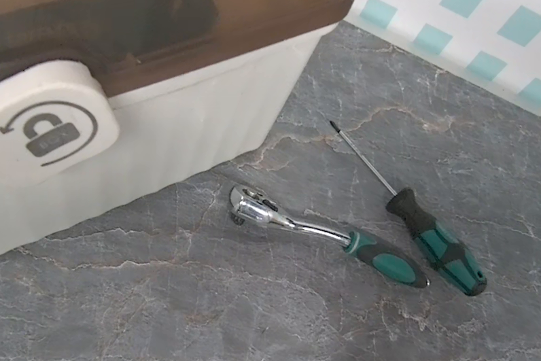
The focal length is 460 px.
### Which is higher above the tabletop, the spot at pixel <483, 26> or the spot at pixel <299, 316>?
spot at pixel <483, 26>

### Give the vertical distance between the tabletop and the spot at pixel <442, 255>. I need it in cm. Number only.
1.9

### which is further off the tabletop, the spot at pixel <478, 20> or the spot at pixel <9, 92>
spot at pixel <9, 92>

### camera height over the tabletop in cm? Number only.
28.4

